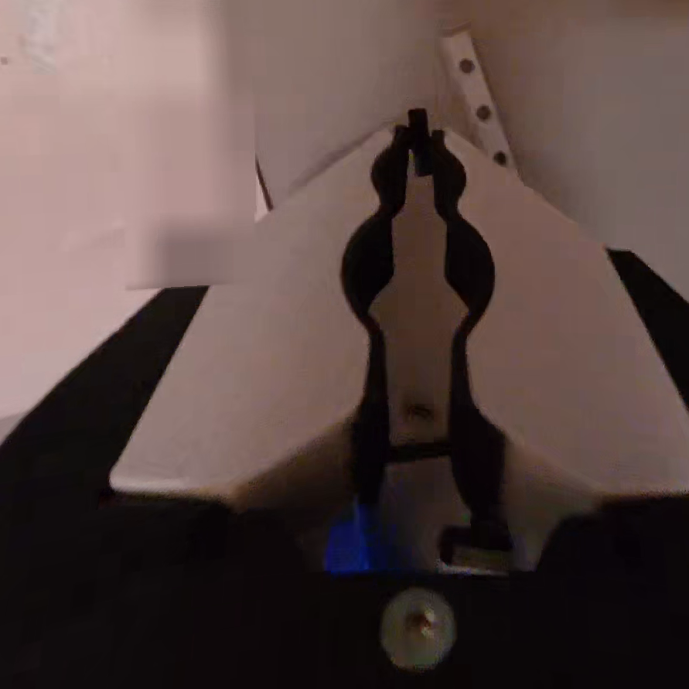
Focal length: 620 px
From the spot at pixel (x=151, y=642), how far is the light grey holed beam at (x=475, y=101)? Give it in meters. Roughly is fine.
0.17
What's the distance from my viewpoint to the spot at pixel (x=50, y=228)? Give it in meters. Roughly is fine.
0.19
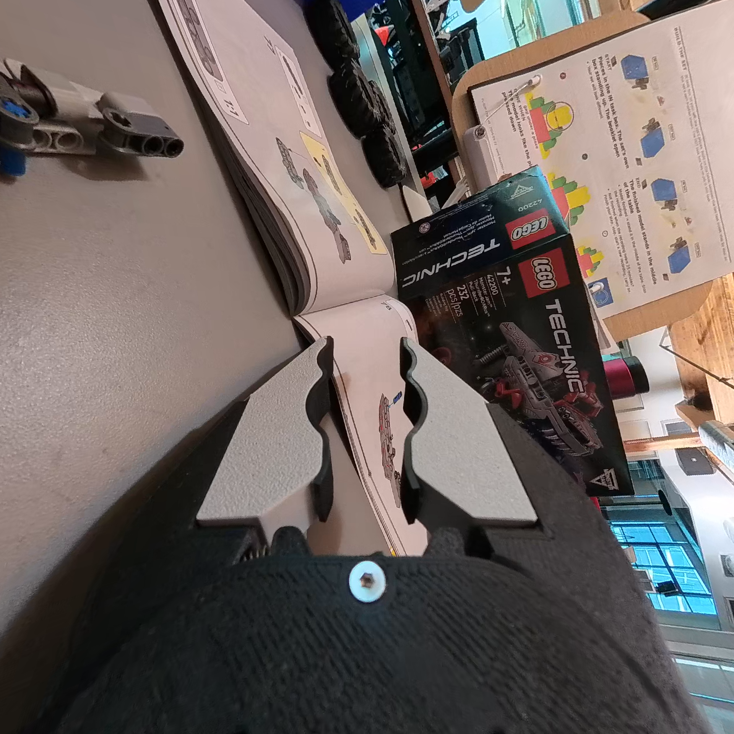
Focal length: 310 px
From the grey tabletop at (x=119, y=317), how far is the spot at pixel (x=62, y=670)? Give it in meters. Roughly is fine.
0.08
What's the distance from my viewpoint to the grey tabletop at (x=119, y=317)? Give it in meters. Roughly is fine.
0.09
